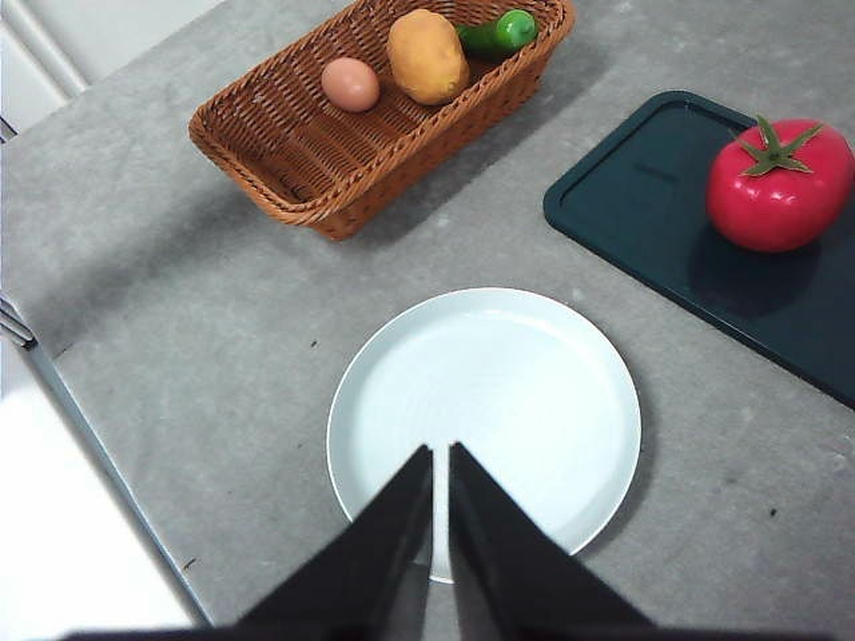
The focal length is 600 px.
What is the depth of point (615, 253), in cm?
41.3
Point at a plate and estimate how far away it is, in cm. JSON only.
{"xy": [484, 425], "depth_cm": 37.1}
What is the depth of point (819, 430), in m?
0.332
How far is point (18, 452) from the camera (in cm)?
44.4
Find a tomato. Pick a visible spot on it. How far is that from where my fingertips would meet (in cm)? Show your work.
Where the fingertips would meet: at (443, 463), depth ≈ 12.3 cm
Tomato: at (778, 186), depth ≈ 34.5 cm
Ahead = object depth − fingertip depth = 34.5 − 12.3 = 22.2 cm
Right of the fingertips ≈ 19.2 cm
Down from the fingertips ≈ -10.5 cm
Total distance = √(ahead² + right² + down²) = √(22.2² + 19.2² + (-10.5)²) = 31.2 cm
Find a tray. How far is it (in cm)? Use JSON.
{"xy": [695, 241], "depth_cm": 40.9}
